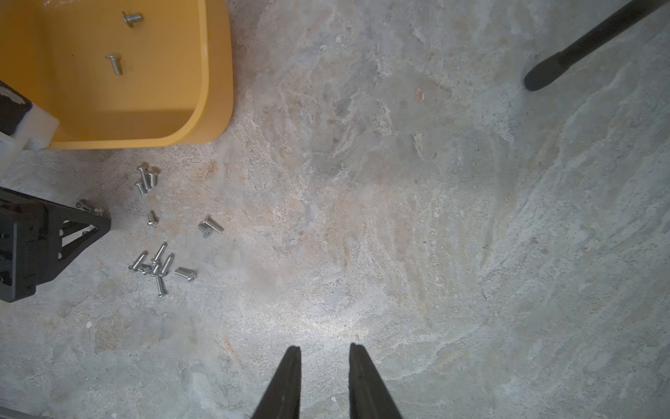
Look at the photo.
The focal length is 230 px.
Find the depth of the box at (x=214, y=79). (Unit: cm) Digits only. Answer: 18.4
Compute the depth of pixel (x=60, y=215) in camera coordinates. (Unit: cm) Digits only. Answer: 20.9
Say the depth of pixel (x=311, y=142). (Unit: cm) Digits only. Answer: 23.8
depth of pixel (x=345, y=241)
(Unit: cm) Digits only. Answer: 24.2
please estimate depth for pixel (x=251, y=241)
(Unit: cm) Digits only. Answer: 25.4
